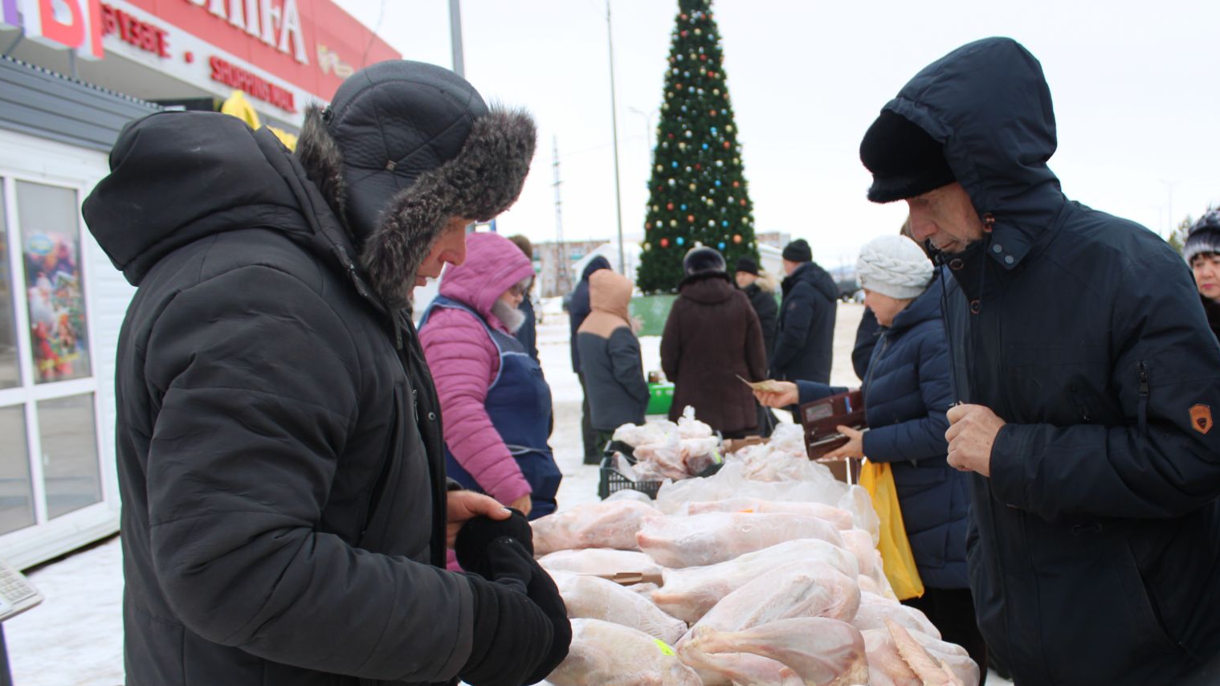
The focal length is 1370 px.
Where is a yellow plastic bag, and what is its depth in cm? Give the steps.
Location: (892, 531)
Opposite edges: (872, 463), (911, 598)
Span in the image = sqrt((911 - 872)**2 + (598 - 463)**2) = 141 px
Physical span ~ 34.3 cm
Distance = focal length * physical span / span in the image = 1370 * 34.3 / 141 = 333.3 cm
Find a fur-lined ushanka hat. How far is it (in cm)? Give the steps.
Location: (411, 162)
Opposite edges: (331, 206), (520, 110)
Span in the image = sqrt((520 - 331)**2 + (206 - 110)**2) = 212 px
Physical span ~ 25.9 cm
Distance = focal length * physical span / span in the image = 1370 * 25.9 / 212 = 167.4 cm
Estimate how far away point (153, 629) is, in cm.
164.2
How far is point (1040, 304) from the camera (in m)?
1.976
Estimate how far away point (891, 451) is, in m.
3.260
